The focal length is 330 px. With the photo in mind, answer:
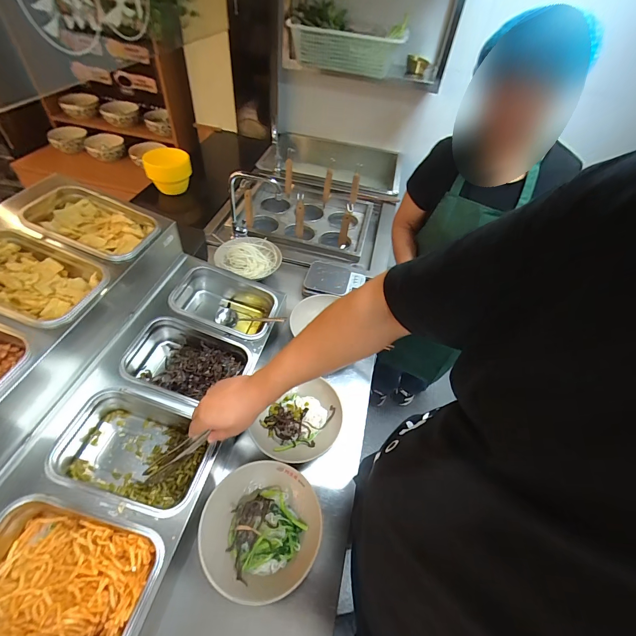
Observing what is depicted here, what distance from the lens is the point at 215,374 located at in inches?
27.97

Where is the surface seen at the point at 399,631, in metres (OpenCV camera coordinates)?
(0.087, 0.333, 0.346)

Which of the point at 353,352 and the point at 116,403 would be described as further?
the point at 116,403

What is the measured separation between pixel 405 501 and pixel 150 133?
202.2cm

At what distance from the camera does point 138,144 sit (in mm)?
1722

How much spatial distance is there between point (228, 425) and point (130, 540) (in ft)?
0.773

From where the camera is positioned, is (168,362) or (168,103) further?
(168,103)

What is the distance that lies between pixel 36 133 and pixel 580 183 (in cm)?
241.9

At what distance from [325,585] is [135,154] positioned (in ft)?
6.887

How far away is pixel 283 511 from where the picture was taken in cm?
62.6

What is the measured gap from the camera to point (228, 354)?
2.505 ft

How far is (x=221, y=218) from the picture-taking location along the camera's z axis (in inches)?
47.91

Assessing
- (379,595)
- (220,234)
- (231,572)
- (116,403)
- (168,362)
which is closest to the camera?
(379,595)

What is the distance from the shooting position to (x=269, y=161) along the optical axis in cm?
163.5

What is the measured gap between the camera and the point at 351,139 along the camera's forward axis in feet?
8.193

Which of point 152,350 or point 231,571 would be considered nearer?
point 231,571

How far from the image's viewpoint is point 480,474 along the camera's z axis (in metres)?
0.269

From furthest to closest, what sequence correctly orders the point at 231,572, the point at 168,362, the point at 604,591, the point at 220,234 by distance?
1. the point at 220,234
2. the point at 168,362
3. the point at 231,572
4. the point at 604,591

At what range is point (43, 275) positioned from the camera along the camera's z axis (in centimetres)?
62.8

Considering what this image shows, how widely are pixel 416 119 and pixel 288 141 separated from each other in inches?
30.89

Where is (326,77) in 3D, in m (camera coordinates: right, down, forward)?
(0.044, -1.220, 1.651)

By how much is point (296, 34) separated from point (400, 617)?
5.952 ft

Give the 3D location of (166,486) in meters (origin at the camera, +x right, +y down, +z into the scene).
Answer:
(-0.284, 0.315, 0.610)
